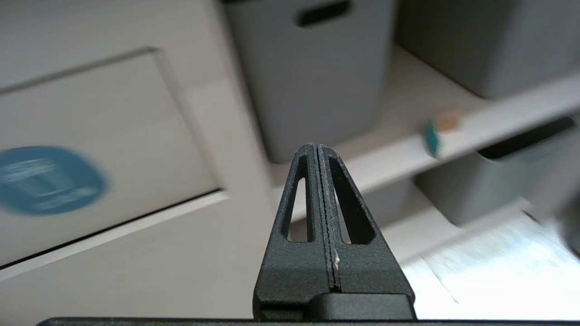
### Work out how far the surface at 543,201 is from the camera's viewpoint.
0.814 meters

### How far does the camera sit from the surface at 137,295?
0.459 meters

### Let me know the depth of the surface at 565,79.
0.609 meters

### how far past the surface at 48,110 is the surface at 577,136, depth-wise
0.435 meters

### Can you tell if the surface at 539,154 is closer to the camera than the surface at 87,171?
nope

